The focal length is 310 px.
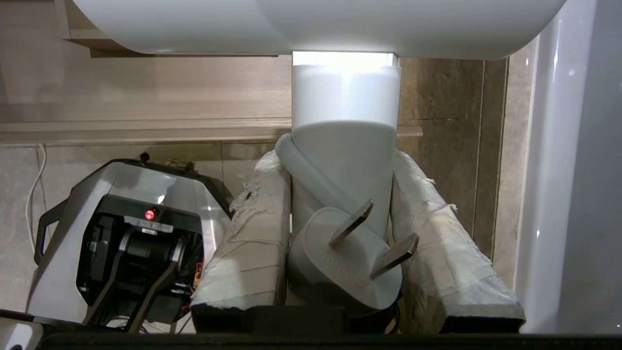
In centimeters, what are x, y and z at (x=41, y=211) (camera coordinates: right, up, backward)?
(-84.6, -11.2, -98.8)

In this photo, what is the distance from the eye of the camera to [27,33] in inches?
27.88

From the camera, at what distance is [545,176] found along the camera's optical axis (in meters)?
0.472

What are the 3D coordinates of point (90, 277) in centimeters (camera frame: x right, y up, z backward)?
(-59.7, -27.9, -85.4)

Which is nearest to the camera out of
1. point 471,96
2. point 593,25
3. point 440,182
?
point 593,25

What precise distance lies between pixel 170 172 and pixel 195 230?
16.5 cm

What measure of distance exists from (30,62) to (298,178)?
918 millimetres

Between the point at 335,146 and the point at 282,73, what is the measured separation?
695mm

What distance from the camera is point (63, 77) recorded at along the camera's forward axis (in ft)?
2.394

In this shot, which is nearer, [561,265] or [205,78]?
[561,265]

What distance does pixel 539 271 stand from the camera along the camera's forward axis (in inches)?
19.38

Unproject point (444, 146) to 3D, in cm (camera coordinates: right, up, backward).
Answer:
(29.1, 6.3, -67.3)

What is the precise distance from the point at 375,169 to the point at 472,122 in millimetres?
535

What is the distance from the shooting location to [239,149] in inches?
40.22

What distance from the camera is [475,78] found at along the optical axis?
1.796 feet

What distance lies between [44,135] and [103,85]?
18.0 cm

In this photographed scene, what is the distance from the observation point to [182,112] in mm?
759

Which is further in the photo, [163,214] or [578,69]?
[163,214]

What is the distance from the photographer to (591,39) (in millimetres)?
448

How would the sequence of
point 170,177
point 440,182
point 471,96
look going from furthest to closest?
point 170,177 → point 440,182 → point 471,96

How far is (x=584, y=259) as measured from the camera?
0.494 m

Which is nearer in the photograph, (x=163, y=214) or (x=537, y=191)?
(x=537, y=191)

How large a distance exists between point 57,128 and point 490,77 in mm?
926
